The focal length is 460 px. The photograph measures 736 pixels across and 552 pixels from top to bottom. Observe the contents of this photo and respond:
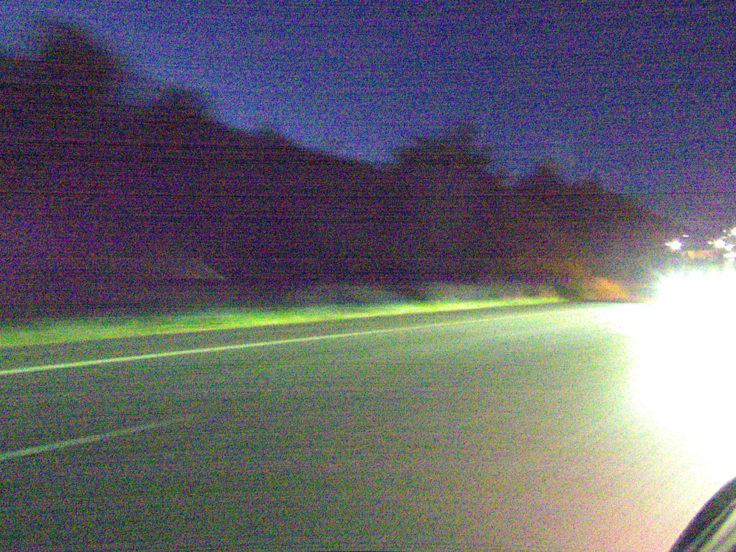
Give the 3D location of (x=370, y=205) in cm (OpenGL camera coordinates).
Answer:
(16, 384, -2572)

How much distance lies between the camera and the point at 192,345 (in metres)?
9.23

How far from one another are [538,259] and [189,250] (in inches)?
918

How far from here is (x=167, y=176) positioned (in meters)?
18.0

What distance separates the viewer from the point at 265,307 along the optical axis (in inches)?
531

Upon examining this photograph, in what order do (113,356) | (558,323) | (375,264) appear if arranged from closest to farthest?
(113,356)
(558,323)
(375,264)

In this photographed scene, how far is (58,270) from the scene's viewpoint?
13568 millimetres

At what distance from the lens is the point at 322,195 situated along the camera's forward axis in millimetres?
23047

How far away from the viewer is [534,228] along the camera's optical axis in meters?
33.8

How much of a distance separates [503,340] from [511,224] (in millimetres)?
22932

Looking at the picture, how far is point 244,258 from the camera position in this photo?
17941 mm

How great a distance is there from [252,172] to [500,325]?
12484 mm

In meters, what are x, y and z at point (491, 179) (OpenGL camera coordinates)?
(8.63, 6.56, -32.14)

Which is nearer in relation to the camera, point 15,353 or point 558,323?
point 15,353

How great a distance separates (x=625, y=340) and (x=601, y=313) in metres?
7.41

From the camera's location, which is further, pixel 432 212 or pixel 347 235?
pixel 432 212

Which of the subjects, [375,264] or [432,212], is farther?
[432,212]

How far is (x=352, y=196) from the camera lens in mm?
25046

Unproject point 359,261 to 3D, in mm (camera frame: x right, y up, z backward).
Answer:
(-407, 666, -22367)

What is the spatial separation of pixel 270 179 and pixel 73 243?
8.78 metres

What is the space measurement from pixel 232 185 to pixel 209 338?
32.5 ft

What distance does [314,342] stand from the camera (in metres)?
9.74

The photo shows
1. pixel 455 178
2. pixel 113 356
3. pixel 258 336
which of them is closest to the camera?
pixel 113 356
